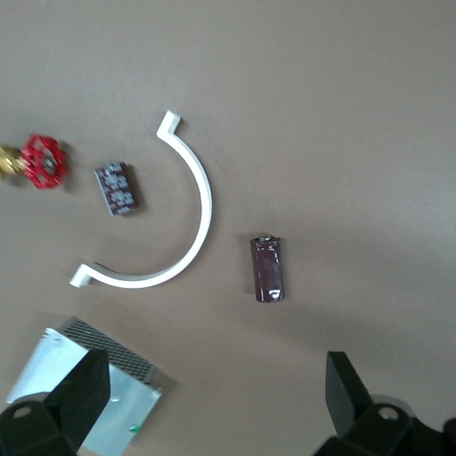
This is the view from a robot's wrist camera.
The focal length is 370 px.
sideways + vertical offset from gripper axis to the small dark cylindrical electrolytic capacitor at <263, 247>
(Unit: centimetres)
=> Move the gripper 3 centimetres right and 3 centimetres up.
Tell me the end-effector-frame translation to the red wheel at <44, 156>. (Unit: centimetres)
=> Measured from the fingertips in the gripper frame, the red wheel at <44, 156> lies 17 centimetres left, 12 centimetres up and 18 centimetres forward.
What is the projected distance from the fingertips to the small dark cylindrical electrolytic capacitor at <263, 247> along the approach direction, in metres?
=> About 0.20 metres.
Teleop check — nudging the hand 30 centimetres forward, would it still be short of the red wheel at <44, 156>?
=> no
